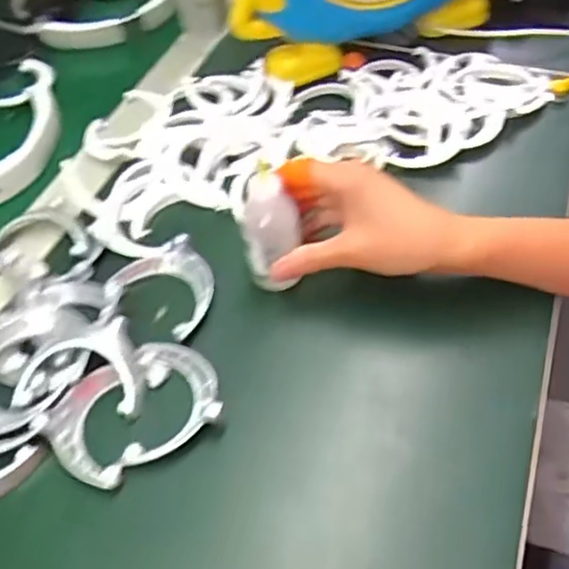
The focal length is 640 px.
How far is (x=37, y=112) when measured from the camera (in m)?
0.55

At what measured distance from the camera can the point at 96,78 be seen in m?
0.69

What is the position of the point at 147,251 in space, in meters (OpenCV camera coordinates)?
(-0.095, -0.026, 0.460)

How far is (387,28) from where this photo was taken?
0.58 metres

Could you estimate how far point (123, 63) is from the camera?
2.242ft

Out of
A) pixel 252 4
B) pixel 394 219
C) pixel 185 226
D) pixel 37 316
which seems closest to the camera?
pixel 394 219

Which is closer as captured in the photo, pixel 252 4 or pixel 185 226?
pixel 185 226

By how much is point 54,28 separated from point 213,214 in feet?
1.04

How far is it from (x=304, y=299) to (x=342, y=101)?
7.87 inches

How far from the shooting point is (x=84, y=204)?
0.48m

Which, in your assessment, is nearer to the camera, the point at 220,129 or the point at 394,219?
the point at 394,219

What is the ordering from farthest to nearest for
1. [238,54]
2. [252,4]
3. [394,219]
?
[238,54] → [252,4] → [394,219]

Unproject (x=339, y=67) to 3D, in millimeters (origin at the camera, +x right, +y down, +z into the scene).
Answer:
(51, -201, 574)

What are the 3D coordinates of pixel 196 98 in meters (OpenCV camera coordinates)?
(-0.076, -0.166, 0.561)

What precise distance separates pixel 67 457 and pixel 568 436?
2.600 feet

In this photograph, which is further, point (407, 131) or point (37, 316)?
point (407, 131)

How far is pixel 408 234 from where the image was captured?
383 millimetres

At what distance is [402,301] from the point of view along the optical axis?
42.7 centimetres

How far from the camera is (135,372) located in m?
0.40

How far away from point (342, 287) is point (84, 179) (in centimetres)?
20.9

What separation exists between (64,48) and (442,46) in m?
0.38

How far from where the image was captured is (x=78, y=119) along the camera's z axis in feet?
2.37

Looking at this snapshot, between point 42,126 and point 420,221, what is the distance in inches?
13.15
